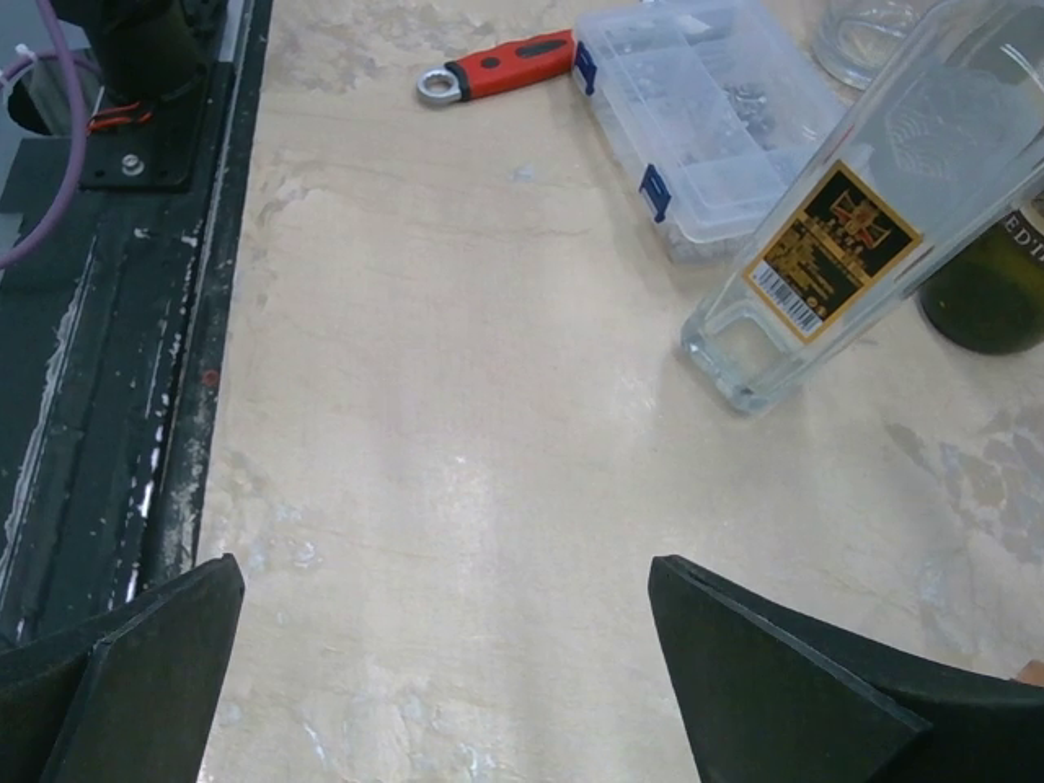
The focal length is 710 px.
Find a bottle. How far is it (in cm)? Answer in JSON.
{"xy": [989, 101], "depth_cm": 22.1}
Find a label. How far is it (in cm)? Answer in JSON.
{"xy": [844, 237], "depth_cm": 28.3}
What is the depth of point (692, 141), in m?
0.43
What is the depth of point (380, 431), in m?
0.38
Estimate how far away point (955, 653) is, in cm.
32.5
